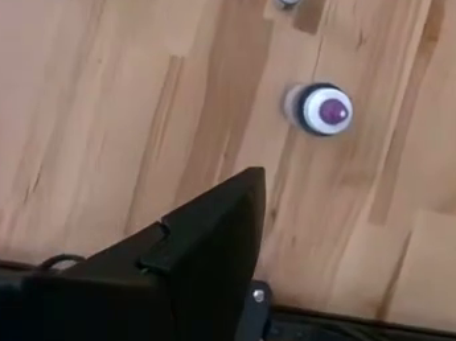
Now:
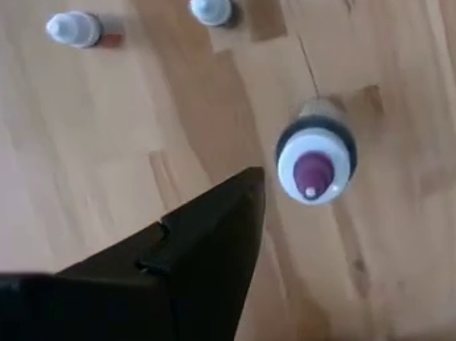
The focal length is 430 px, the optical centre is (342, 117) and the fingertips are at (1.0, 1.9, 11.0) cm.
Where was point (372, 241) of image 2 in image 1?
[291, 199]
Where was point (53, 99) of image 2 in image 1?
out of view
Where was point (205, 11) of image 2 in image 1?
out of view
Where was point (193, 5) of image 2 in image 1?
out of view
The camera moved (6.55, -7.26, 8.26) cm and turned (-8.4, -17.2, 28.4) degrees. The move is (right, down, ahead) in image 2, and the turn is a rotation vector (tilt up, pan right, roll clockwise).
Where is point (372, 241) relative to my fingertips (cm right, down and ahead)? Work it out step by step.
Match in image 1: (291, 199)
Lens distortion: small
Corrected for the turn = (291, 199) rotated by (8.4, 17.2, -28.4) degrees = (446, 121)
Shift in y = 121 - 241 = -120 px
Pixels from centre = 121 - 117 = 4 px
Depth = (focal length * move down - pixels from centre * move ahead) / shift = (430 * (-7.26) - 4 * 8.26) / (-120) = (-3121.8 - 33.04) / (-120) = -3154.84 / (-120) = 26.3 cm
Right of the camera = (x - centre x) * depth / focal length = (372 - 342) * 26.3 / 430 = 1.8 cm
Down from the camera = (y - centre y) * depth / focal length = (241 - 117) * 26.3 / 430 = 7.6 cm
From the fingertips = (right, down, depth) - fingertips = (1.8, 7.6, 26.3) - (1.0, 1.9, 11.0) = (0.8, 5.7, 15.3) cm
Between the fingers? no
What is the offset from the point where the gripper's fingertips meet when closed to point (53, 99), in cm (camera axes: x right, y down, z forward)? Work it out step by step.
Match in image 1: out of view, so can't triangulate
Depth by eye: about 24.7 cm
Right of the camera: about -16.9 cm
Down from the camera: about -1.0 cm
From the fingertips = (right, down, depth) - fingertips = (-16.9, -1.0, 24.7) - (1.0, 1.9, 11.0) = (-17.9, -2.9, 13.7) cm
Between the fingers? no
